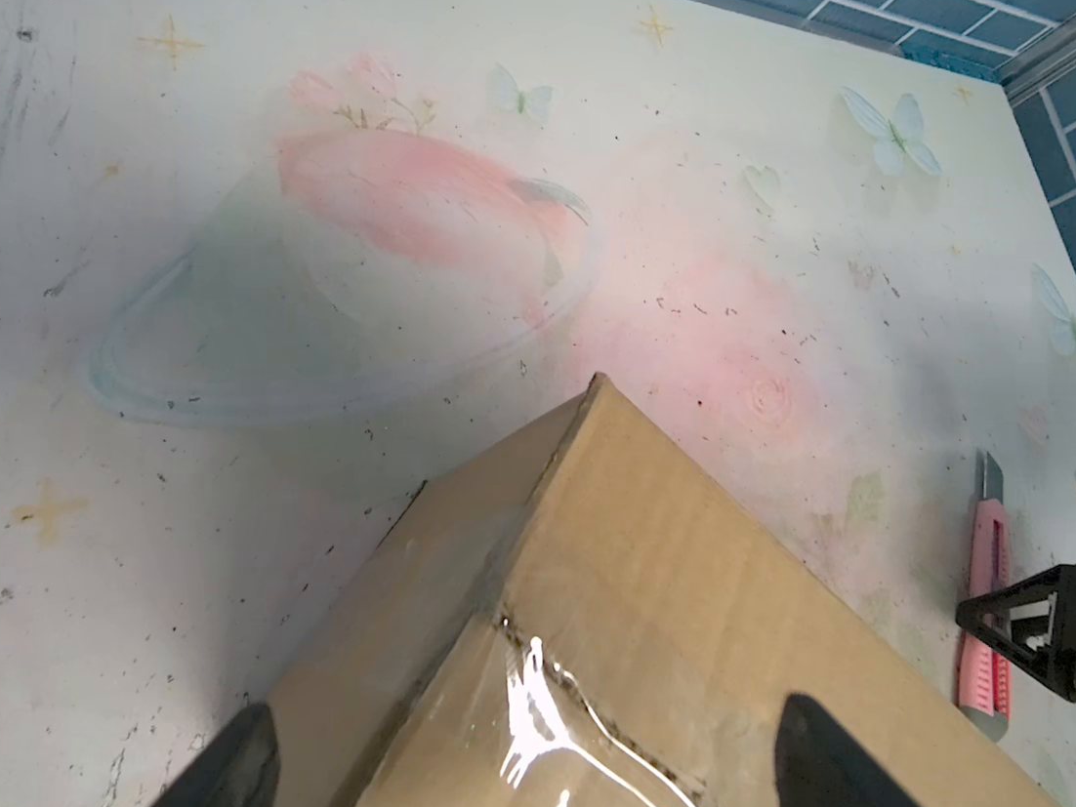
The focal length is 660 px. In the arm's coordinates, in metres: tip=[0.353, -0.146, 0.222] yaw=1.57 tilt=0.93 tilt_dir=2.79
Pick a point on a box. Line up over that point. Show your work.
Box: pixel (531, 698)
Going straight down, the gripper lands at: (436, 708)
Error right in the image ≈ 0.021 m
Error up in the image ≈ 0.001 m
Image right, in the arm's axes = (cos(yaw), sin(yaw)) = (cos(1.57), sin(1.57)) = (0.001, 1.000)
Image up, in the arm's axes = (-sin(yaw), cos(yaw)) = (-1.000, 0.001)
Move = error right × image right + error up × image up = 0.021 × (0.001, 1.000) + 0.001 × (-1.000, 0.001) = (-0.001, 0.021) m
Goal = tip + move = (0.353, -0.146) + (-0.001, 0.021) = (0.352, -0.125) m
Length of the move = √((-0.001)² + 0.021²) = 0.021 m
Lined up already (within 0.02 m)? 0.021 ≥ 0.02, so no
